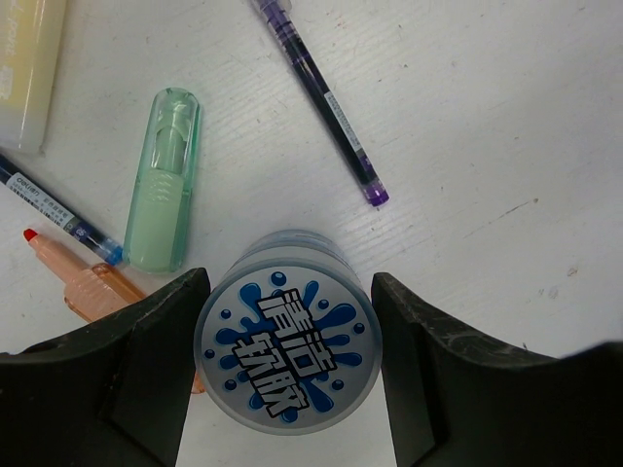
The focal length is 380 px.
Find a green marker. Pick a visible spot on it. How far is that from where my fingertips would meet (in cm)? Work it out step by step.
Where the fingertips would meet: at (290, 280), depth ≈ 14.9 cm
Green marker: at (154, 247), depth ≈ 17.7 cm
Forward = object depth - fingertip depth = 17.7 - 14.9 = 2.8 cm
Right of the fingertips ≈ -6.4 cm
Down from the fingertips ≈ -1.2 cm
Total distance = sqrt(forward^2 + right^2 + down^2) = sqrt(2.8^2 + (-6.4)^2 + (-1.2)^2) = 7.1 cm
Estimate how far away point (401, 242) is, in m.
0.20
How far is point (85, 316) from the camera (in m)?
0.18
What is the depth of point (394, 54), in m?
0.18
